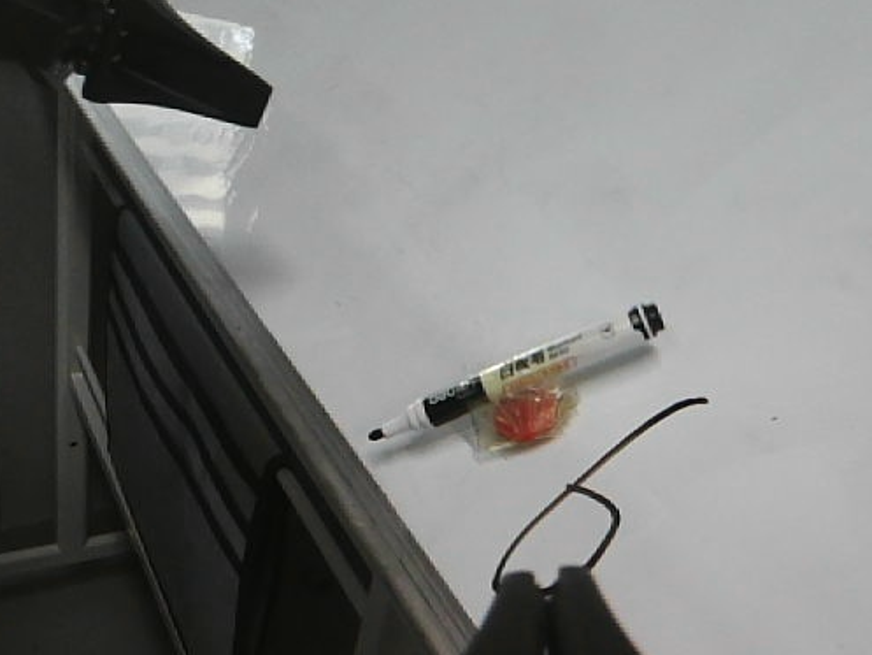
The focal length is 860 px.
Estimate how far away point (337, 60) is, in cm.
58.8
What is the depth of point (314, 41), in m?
0.611
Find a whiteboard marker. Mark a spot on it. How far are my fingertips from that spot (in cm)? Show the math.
Where the fingertips would meet: pixel (561, 631), depth ≈ 11.7 cm
Whiteboard marker: pixel (571, 353), depth ≈ 37.3 cm
Forward = object depth - fingertip depth = 37.3 - 11.7 = 25.6 cm
Right of the fingertips ≈ 0.6 cm
Down from the fingertips ≈ -5.1 cm
Straight-line distance = sqrt(forward^2 + right^2 + down^2) = sqrt(25.6^2 + 0.6^2 + (-5.1)^2) = 26.1 cm
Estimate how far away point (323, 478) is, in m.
0.393
